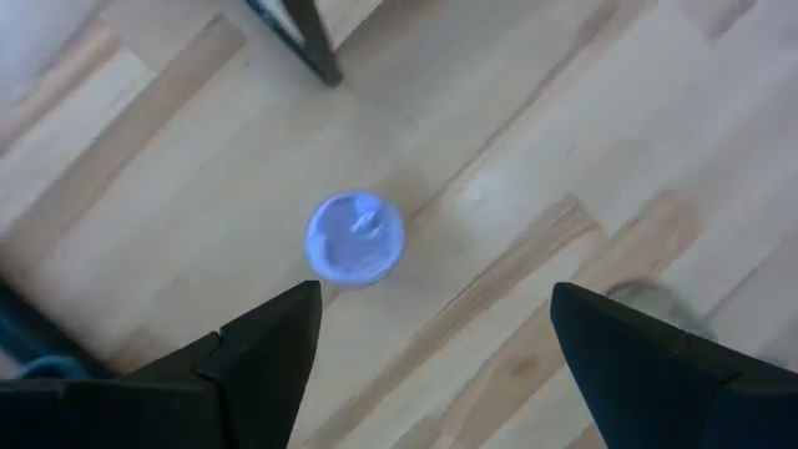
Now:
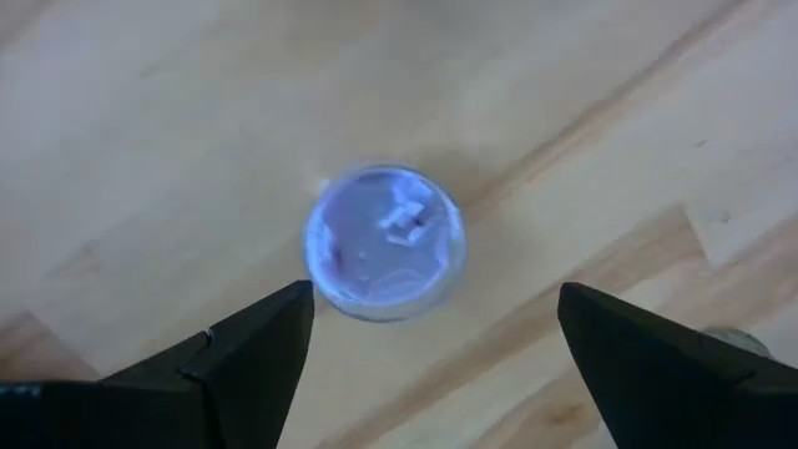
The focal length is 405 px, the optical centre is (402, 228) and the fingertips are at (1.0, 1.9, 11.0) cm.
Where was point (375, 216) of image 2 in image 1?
[348, 224]
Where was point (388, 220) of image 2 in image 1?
[356, 225]
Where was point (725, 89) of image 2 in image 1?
[580, 111]
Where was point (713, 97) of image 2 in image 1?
[573, 117]
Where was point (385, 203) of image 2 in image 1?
[353, 215]
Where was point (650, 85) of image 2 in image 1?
[527, 116]
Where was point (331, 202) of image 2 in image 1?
[319, 219]
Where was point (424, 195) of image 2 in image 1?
[375, 205]
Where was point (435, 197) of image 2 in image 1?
[382, 206]
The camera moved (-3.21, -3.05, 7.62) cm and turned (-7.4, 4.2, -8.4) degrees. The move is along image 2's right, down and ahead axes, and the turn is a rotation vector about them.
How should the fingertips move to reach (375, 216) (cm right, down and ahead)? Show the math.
Same point in image 1: (348, 224)
Lens distortion: small
With the camera's turn undone = (348, 224) rotated by (7.4, -4.2, 8.4) degrees = (322, 161)
Disparity in y = 161 - 216 = -55 px
Pixels from centre = 161 - 228 = -67 px
Depth = (focal length * move down - pixels from centre * move ahead) / disparity = (405 * (-3.05) - (-67) * 7.62) / (-55) = (-1235.25 - (-510.54)) / (-55) = -724.71 / (-55) = 13.2 cm
Right of the camera = (x - centre x) * depth / focal length = (375 - 402) * 13.2 / 405 = -0.9 cm
Down from the camera = (y - centre y) * depth / focal length = (216 - 228) * 13.2 / 405 = -0.4 cm
From the fingertips = (right, down, depth) - fingertips = (-0.9, -0.4, 13.2) - (1.0, 1.9, 11.0) = (-1.9, -2.3, 2.2) cm
Between the fingers? no
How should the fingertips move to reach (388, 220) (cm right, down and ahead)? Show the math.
Same point in image 1: (356, 225)
Lens distortion: small
With the camera's turn undone = (356, 225) rotated by (7.4, -4.2, 8.4) degrees = (330, 163)
Disparity in x = 330 - 388 = -58 px
Pixels from centre = 330 - 402 = -72 px
Depth = (focal length * move right - pixels from centre * move ahead) / disparity = (405 * (-3.21) - (-72) * 7.62) / (-58) = (-1300.05 - (-548.64)) / (-58) = -751.41 / (-58) = 13.0 cm
Right of the camera = (x - centre x) * depth / focal length = (388 - 402) * 13.0 / 405 = -0.4 cm
Down from the camera = (y - centre y) * depth / focal length = (220 - 228) * 13.0 / 405 = -0.3 cm
From the fingertips = (right, down, depth) - fingertips = (-0.4, -0.3, 13.0) - (1.0, 1.9, 11.0) = (-1.4, -2.2, 2.0) cm
Between the fingers? no
